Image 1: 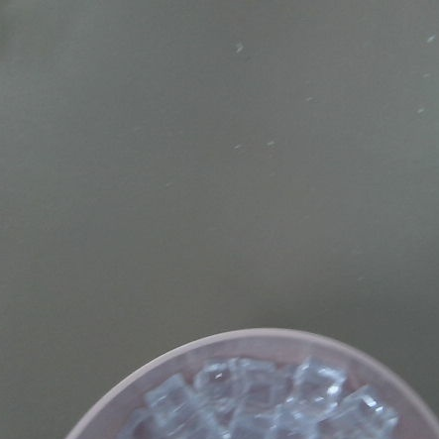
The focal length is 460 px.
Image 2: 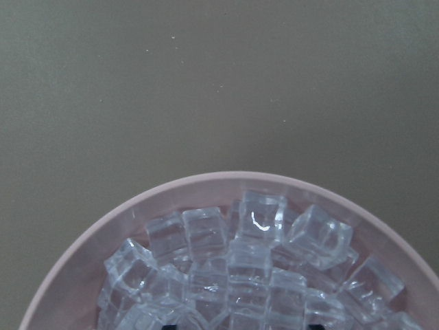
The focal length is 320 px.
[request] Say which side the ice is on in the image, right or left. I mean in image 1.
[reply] Right.
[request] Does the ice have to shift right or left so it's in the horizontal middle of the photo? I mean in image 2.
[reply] Left.
